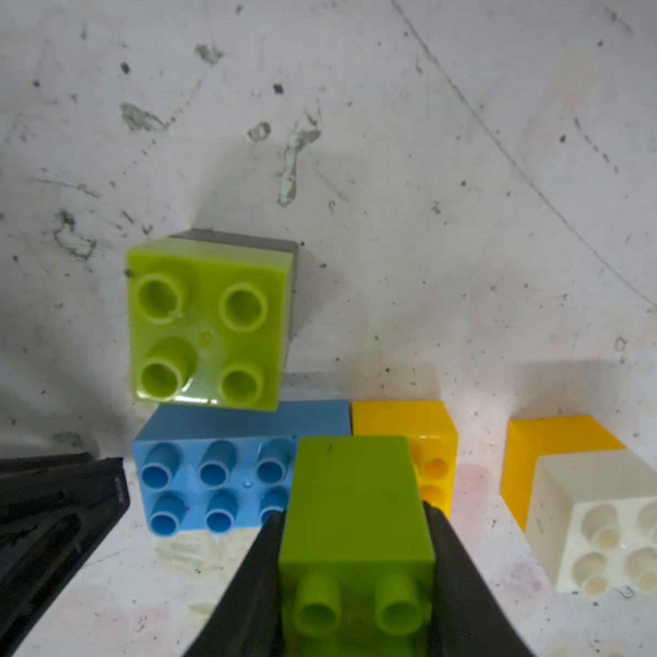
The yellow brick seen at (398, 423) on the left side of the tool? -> no
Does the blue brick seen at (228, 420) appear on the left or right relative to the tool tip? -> Left, I think.
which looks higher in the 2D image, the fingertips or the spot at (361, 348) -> In the 2D image, the spot at (361, 348) appears higher than the fingertips.
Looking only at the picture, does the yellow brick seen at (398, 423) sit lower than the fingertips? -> No.
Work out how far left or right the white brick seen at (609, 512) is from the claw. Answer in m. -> About 0.069 meters right.
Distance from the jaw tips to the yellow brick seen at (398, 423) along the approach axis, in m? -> About 0.031 meters, forward only.
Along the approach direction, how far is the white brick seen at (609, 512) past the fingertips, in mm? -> About 6 millimeters, forward only.
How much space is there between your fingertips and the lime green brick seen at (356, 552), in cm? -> approx 1.4 centimeters
